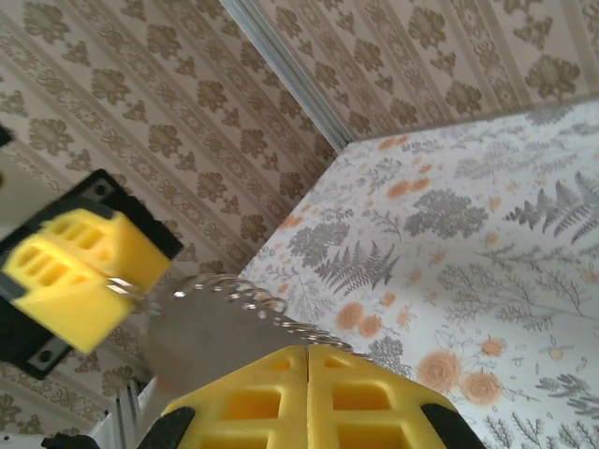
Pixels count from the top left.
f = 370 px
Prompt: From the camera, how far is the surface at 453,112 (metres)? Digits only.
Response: 0.669

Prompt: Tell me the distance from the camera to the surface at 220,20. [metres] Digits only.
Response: 0.782

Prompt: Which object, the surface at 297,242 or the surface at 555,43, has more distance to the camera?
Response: surface at 297,242

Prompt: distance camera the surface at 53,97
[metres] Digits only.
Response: 0.648

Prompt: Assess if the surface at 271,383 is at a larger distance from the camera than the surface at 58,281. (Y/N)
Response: N

